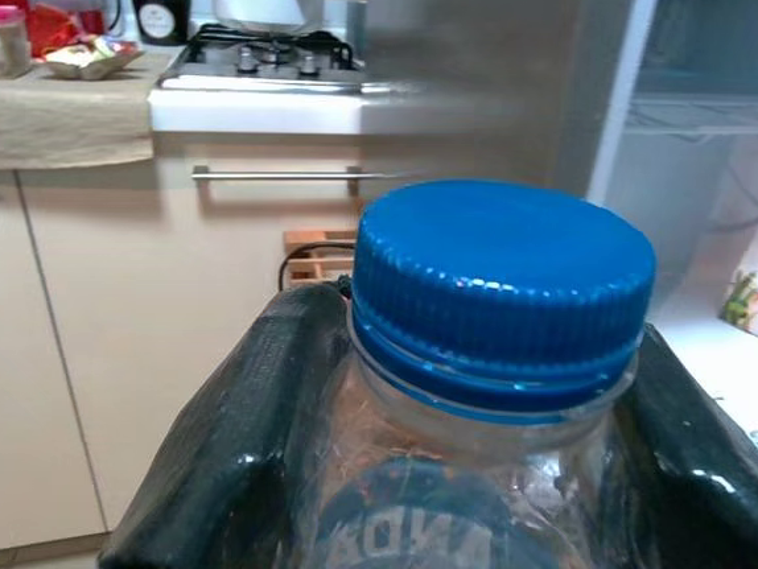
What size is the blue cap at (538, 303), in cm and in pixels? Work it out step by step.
Real size ≈ 3.4 cm
Opposite edges: (352, 285), (645, 314)
Size in pixels = √((645 − 352)² + (314 − 285)²) = 294 px
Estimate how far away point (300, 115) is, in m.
0.618
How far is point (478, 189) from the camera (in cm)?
7.9
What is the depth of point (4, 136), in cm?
54.3
